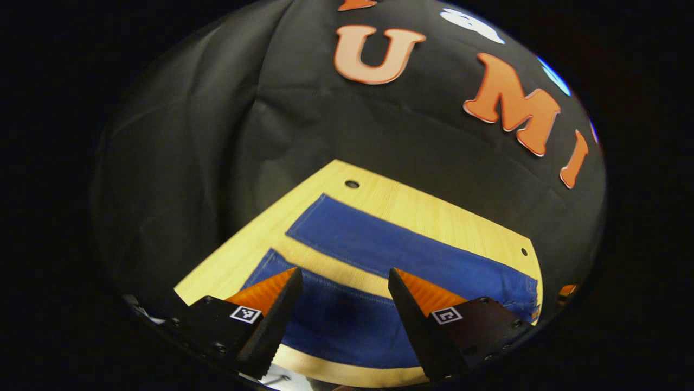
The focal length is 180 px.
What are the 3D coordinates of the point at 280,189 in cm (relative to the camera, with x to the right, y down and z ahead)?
(-35.0, -6.1, 87.2)

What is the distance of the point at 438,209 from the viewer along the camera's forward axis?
602 mm

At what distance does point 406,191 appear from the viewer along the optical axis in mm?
664

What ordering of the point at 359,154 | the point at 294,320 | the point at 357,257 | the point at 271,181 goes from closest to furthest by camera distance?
the point at 294,320, the point at 357,257, the point at 359,154, the point at 271,181

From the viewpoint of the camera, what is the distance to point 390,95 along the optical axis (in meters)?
0.438

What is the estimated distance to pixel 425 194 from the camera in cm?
67.8

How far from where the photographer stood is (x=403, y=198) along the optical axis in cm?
62.3

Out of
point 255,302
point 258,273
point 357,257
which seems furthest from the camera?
point 357,257

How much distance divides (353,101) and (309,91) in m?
0.175

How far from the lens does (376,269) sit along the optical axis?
0.355 m

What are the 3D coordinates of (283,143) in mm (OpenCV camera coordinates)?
(-279, -282, 694)

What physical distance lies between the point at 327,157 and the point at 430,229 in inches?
19.91

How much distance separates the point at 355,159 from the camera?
669mm

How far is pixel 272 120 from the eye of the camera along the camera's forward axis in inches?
24.42

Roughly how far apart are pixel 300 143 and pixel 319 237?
1.586 feet

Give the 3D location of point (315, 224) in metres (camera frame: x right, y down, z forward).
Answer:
(-0.080, 0.074, 0.442)

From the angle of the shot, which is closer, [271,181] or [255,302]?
[255,302]

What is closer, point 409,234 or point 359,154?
point 409,234

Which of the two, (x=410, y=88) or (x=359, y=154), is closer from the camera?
(x=410, y=88)

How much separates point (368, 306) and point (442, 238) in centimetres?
34.0

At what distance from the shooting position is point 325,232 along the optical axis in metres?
0.424

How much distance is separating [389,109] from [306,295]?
603mm

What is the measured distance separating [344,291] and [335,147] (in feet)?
1.861
